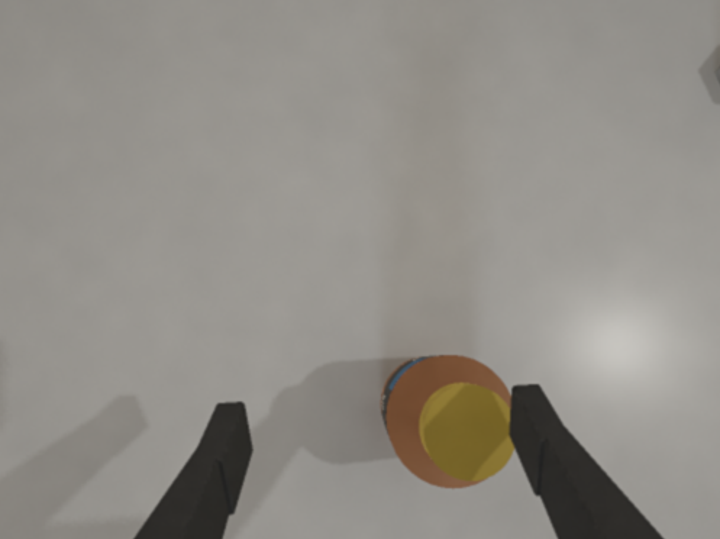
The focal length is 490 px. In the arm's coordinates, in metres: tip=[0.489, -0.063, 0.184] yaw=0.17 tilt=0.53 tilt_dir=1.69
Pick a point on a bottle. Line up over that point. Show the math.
Bottle: at (448, 419)
Going straight down, the gripper lands at: (371, 393)
Gap right in the picture ≈ 0.022 m
Gap up in the picture ≈ -0.003 m
Picture right, in the arm's axes = (cos(yaw), sin(yaw)) = (cos(0.17), sin(0.17)) = (0.986, 0.169)
Picture up, in the arm's axes = (-sin(yaw), cos(yaw)) = (-0.169, 0.986)
Move = gap right · picture right + gap up · picture up = 0.022 · (0.986, 0.169) + (-0.003) · (-0.169, 0.986) = (0.022, 0.001) m
Target = tip + move = (0.489, -0.063) + (0.022, 0.001) = (0.511, -0.062) m
Distance to move = √(0.022² + 0.001²) = 0.022 m
Lined up to begin with (within 0.02 m)? 0.022 ≥ 0.02, so no
